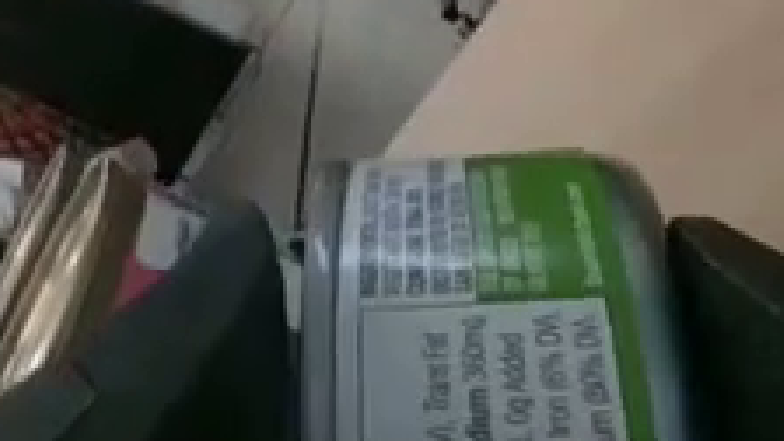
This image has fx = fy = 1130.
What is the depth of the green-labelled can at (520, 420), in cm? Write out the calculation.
Physical size ~ 2.9 cm
Opposite edges: (306, 420), (694, 420)
Size in pixels = 694 - 306 = 388 px
Distance from the camera = focal length * physical size / size in pixels = 1130 * 2.9 / 388 = 8.4 cm
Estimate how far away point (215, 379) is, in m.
0.075
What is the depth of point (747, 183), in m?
0.175
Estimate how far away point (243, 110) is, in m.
5.090
